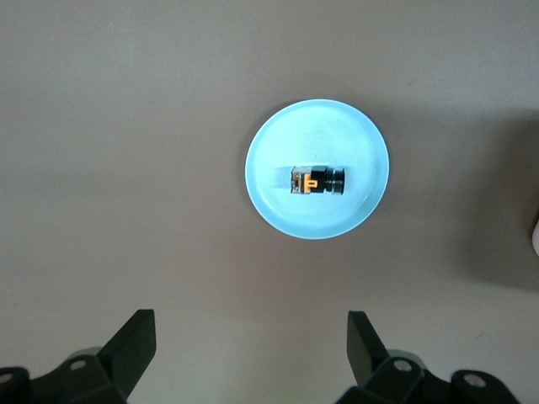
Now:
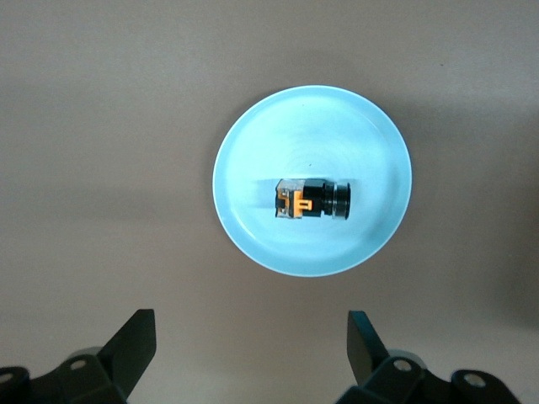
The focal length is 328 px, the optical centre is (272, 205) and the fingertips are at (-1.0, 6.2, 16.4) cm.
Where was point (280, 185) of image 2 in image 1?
[294, 170]
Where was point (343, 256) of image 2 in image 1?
[339, 223]
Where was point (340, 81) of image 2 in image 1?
[337, 95]
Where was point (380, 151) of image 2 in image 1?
[366, 146]
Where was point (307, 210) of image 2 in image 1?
[313, 188]
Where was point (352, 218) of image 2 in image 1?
[346, 194]
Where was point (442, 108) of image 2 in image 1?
[411, 115]
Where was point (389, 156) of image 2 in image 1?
[372, 150]
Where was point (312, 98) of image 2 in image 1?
[317, 108]
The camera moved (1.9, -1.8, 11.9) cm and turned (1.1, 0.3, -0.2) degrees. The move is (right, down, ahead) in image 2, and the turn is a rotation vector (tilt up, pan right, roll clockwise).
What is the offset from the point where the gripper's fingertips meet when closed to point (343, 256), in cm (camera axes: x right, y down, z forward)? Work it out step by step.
In image 1: (339, 223)
Lens distortion: small
Without the rotation = (339, 223) rotated by (-1.1, -0.3, 0.2) degrees = (337, 230)
Disparity in y = 230 − 256 = -26 px
Pixels from centre = 230 − 205 = 25 px
Depth = (focal length × move down − pixels from centre × move ahead) ÷ disparity = (328 × (-1.8) − 25 × 11.9) ÷ (-26) = (-590.4 − 297.5) ÷ (-26) = -887.9 ÷ (-26) = 34.1 cm
Right of the camera = (x − centre x) × depth ÷ focal length = (343 − 272) × 34.1 ÷ 328 = 7.4 cm
Down from the camera = (y − centre y) × depth ÷ focal length = (256 − 205) × 34.1 ÷ 328 = 5.3 cm
From the fingertips = (right, down, depth) − fingertips = (7.4, 5.3, 34.1) − (-1.0, 6.2, 16.4) = (8.4, -0.9, 17.7) cm
Between the fingers? no
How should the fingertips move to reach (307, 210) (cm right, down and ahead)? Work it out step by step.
In image 1: (313, 188)
Lens distortion: small
Without the rotation = (313, 188) rotated by (-1.1, -0.3, 0.2) degrees = (311, 194)
Disparity in y = 194 − 210 = -16 px
Pixels from centre = 194 − 205 = -11 px
Depth = (focal length × move down − pixels from centre × move ahead) ÷ disparity = (328 × (-1.8) − (-11) × 11.9) ÷ (-16) = (-590.4 − (-130.9)) ÷ (-16) = -459.5 ÷ (-16) = 28.7 cm
Right of the camera = (x − centre x) × depth ÷ focal length = (307 − 272) × 28.7 ÷ 328 = 3.1 cm
Down from the camera = (y − centre y) × depth ÷ focal length = (210 − 205) × 28.7 ÷ 328 = 0.4 cm
From the fingertips = (right, down, depth) − fingertips = (3.1, 0.4, 28.7) − (-1.0, 6.2, 16.4) = (4.1, -5.8, 12.3) cm
Between the fingers? no
